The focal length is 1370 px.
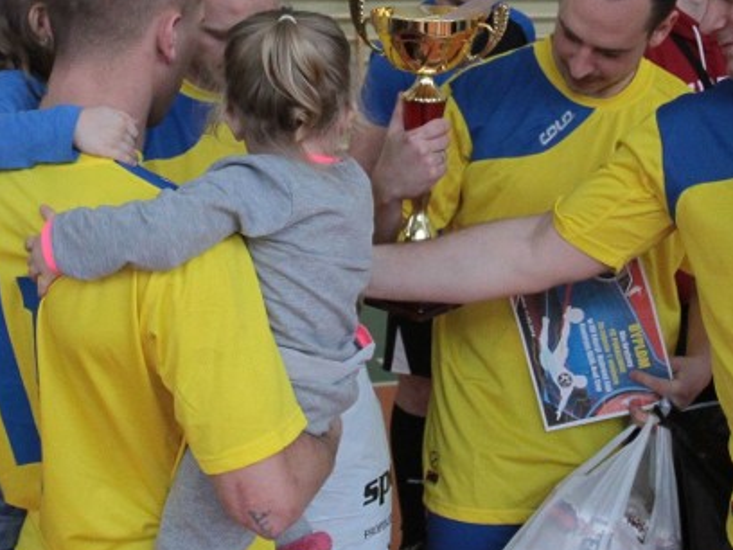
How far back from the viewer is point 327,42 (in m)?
1.64

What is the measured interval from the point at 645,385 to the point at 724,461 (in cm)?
21

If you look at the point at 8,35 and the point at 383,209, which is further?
the point at 383,209

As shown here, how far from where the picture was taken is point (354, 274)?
1697 millimetres

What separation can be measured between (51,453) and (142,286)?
0.26 metres

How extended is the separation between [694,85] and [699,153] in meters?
1.08

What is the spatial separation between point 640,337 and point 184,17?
1.15m

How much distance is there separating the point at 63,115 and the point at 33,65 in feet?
1.53

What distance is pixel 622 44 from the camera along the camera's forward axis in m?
2.42

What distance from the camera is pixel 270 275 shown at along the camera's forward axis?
1.64 metres

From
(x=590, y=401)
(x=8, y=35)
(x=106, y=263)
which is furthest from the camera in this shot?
(x=590, y=401)

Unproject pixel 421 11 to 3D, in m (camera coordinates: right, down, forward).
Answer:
(0.10, -0.50, 2.56)

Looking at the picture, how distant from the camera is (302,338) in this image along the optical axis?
167 cm

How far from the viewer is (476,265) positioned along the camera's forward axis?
2312mm

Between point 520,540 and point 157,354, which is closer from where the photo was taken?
point 157,354

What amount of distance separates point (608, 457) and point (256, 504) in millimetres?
998

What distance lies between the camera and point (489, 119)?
8.57 feet

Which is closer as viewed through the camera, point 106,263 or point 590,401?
point 106,263

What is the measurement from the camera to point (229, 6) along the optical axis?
262cm

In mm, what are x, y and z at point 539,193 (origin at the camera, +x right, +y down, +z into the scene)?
(323, -153, 2538)

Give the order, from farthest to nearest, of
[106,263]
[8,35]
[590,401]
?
1. [590,401]
2. [8,35]
3. [106,263]

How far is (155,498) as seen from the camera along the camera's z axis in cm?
169

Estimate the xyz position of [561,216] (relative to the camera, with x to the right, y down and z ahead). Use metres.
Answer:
(0.32, -0.10, 2.26)
